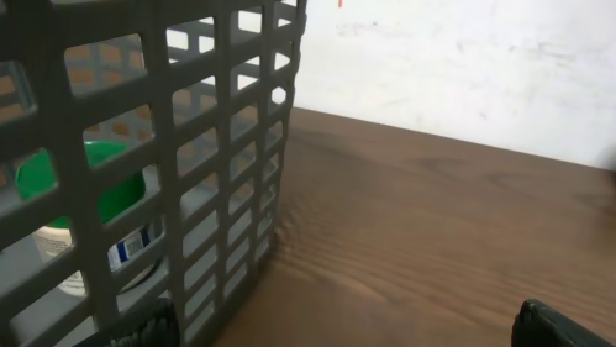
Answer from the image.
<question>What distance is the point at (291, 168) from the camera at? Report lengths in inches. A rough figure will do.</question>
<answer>Estimated at 19 inches.</answer>
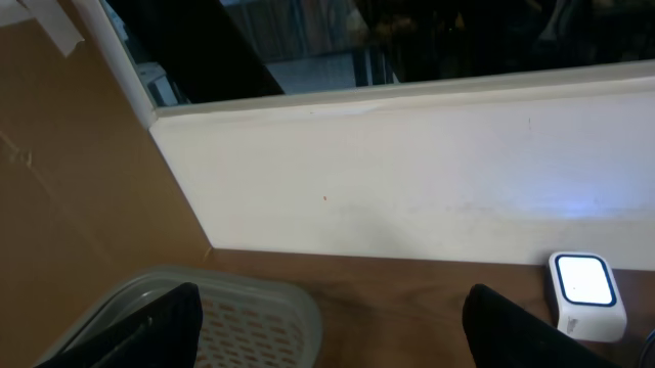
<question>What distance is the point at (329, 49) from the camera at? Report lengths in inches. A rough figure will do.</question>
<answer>Estimated at 22 inches.</answer>
